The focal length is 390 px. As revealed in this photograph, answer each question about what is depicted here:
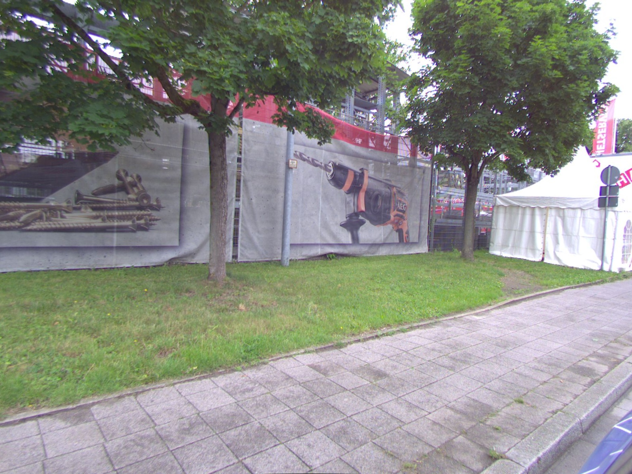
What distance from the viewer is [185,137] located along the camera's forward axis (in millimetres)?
8338

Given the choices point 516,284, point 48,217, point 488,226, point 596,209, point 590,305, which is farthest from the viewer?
point 488,226

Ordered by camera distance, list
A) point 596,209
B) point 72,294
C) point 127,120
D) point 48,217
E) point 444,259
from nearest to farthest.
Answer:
point 127,120, point 72,294, point 48,217, point 444,259, point 596,209

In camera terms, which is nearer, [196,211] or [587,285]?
[196,211]

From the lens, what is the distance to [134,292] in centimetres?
556

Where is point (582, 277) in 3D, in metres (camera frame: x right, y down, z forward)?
(6.86, 1.01, 10.19)

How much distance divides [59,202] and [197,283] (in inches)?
118

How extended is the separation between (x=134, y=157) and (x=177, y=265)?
88.4 inches

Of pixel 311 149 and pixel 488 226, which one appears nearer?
pixel 311 149

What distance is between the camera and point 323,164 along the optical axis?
11.0 metres

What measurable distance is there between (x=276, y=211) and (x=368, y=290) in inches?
150

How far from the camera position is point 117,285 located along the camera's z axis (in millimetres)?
5918

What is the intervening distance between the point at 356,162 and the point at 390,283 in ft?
16.0

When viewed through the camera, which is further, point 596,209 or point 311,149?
point 596,209

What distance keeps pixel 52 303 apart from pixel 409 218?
36.6 feet

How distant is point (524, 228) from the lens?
1470 cm

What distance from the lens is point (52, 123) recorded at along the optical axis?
4.45 meters

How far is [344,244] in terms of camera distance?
38.0 feet

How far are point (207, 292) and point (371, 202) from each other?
751 cm

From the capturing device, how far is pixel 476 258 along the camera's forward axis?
1239 centimetres

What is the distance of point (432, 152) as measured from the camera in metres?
14.2

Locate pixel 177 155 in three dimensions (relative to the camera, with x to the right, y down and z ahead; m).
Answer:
(-2.93, -1.68, 8.27)

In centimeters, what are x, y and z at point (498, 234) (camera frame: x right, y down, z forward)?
(713, -10, 1544)
